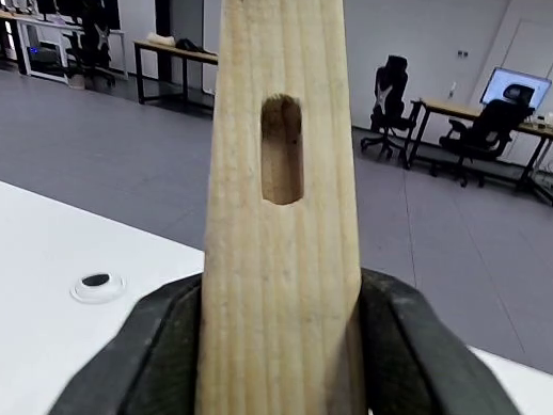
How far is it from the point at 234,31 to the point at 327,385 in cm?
9.9

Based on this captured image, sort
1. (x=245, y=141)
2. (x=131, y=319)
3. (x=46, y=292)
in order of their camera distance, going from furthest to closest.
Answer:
(x=46, y=292) > (x=245, y=141) > (x=131, y=319)

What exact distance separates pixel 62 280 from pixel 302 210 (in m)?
0.41

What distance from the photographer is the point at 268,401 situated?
6.8cm

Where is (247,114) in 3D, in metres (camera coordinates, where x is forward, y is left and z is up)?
(0.092, 0.008, 0.025)

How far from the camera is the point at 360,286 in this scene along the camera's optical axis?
77 millimetres

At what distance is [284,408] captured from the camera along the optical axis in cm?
6.7

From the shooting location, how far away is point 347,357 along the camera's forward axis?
0.232 feet

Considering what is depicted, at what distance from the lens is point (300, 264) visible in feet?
0.26

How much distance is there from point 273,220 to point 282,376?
37 millimetres

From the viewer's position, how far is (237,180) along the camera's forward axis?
0.09 meters

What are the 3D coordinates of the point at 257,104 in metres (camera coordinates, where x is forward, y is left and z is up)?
(0.093, 0.005, 0.028)

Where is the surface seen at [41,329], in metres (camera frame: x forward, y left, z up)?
(0.323, 0.235, -0.122)

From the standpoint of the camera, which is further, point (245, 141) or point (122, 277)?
point (122, 277)

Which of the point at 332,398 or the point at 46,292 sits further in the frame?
the point at 46,292

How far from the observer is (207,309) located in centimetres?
7.5

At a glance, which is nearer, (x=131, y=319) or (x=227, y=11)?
(x=131, y=319)

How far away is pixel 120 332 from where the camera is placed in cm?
6.2

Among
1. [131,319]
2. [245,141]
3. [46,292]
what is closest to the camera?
[131,319]

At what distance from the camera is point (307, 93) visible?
94mm

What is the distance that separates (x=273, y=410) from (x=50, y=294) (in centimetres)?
39.2

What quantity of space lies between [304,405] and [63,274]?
420mm

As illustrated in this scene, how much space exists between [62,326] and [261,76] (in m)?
0.35
